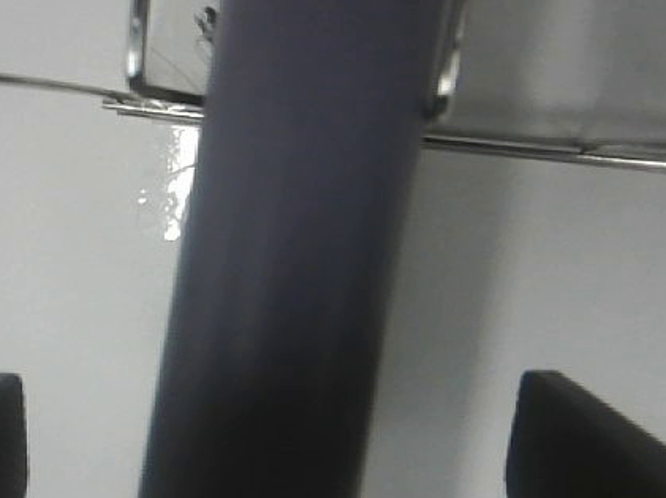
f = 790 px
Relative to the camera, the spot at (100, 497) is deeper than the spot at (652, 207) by 3.0 centimetres.
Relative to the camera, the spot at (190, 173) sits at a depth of 20.2 centimetres.
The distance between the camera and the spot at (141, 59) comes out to 19.7 centimetres.
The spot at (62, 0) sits 19.6 centimetres from the camera.
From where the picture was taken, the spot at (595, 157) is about 19.3 centimetres away.
